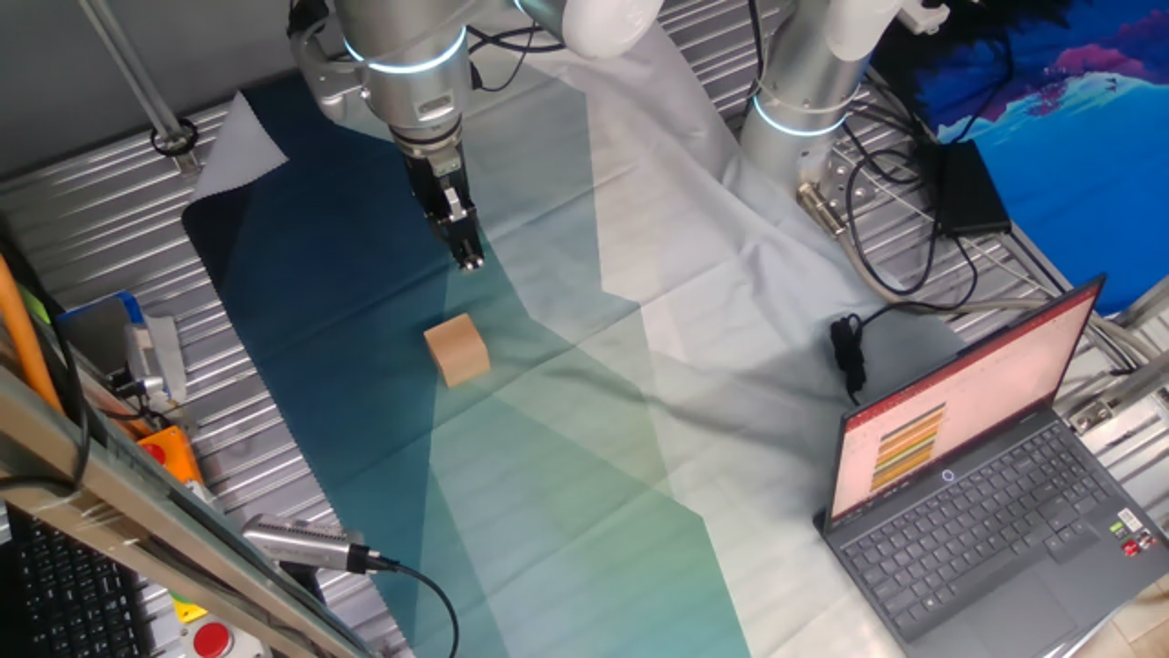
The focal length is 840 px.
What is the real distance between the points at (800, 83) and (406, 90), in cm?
52.0
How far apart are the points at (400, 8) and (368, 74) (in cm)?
8.6
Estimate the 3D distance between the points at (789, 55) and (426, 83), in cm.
48.9
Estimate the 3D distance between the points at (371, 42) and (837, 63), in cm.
56.4
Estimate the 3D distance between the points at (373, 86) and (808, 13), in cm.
50.3
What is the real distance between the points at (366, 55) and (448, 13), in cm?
7.5
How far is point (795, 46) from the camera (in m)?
0.980
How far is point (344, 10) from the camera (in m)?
0.640
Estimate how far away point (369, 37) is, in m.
0.651
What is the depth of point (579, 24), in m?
0.620
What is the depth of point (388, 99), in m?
0.713
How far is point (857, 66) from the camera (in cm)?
99.9
